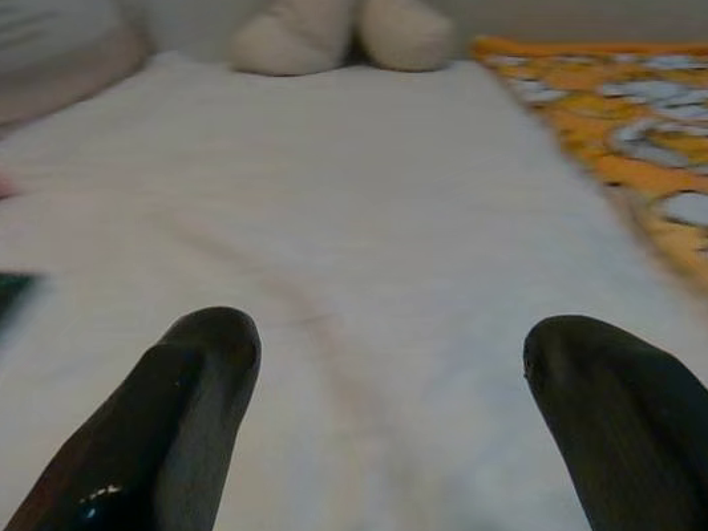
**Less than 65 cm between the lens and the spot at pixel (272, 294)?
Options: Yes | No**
Yes

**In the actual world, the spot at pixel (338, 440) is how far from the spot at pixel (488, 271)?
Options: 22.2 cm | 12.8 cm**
22.2 cm

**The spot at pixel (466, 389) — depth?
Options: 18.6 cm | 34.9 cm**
34.9 cm

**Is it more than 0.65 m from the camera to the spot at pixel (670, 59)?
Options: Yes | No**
Yes

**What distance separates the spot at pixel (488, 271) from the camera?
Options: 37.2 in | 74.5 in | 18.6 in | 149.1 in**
18.6 in

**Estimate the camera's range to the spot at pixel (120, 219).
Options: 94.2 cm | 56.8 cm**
56.8 cm

